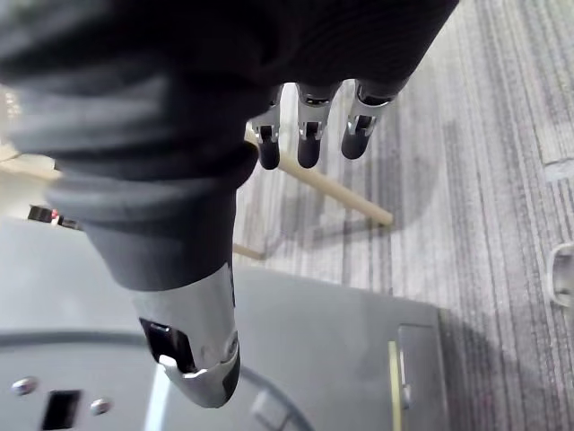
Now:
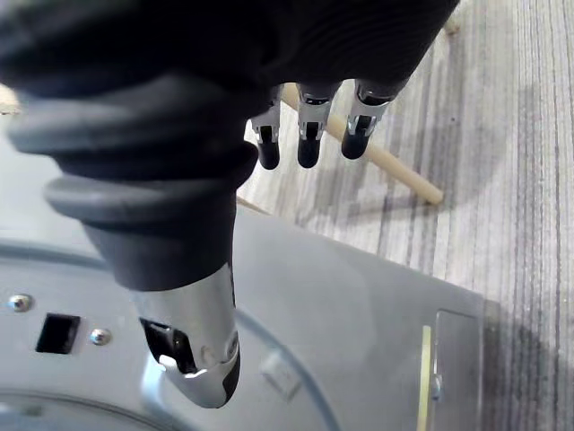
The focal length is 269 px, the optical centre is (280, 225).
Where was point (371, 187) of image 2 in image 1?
[331, 212]
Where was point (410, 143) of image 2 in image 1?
[360, 172]
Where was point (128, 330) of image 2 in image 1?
[128, 393]
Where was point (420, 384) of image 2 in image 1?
[391, 398]
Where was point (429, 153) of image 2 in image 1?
[377, 181]
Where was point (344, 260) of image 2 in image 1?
[315, 293]
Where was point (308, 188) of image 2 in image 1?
[273, 216]
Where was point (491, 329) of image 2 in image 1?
[447, 335]
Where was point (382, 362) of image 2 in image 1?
[358, 381]
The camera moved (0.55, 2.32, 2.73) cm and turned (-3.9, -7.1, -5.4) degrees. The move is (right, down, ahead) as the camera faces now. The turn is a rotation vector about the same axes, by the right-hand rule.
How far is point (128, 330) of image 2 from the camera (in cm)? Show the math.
Match in image 1: (128, 393)
Lens distortion: small
Corrected for the turn = (128, 393) rotated by (3.9, 7.1, 5.4) degrees = (161, 348)
Disparity in x = 161 - 128 = 33 px
Pixels from centre = 161 - 280 = -119 px
Depth = (focal length * move right - pixels from centre * move ahead) / disparity = (269 * 0.55 - (-119) * 2.73) / 33 = (147.95 - (-324.87)) / 33 = 472.82 / 33 = 14.3 cm
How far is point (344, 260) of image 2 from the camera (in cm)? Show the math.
Match in image 1: (315, 293)
Lens distortion: small
Corrected for the turn = (315, 293) rotated by (3.9, 7.1, 5.4) degrees = (343, 280)
Disparity in y = 280 - 260 = 20 px
Pixels from centre = 280 - 225 = 55 px
Depth = (focal length * move down - pixels from centre * move ahead) / disparity = (269 * 2.32 - 55 * 2.73) / 20 = (624.08 - 150.15) / 20 = 473.93 / 20 = 23.7 cm
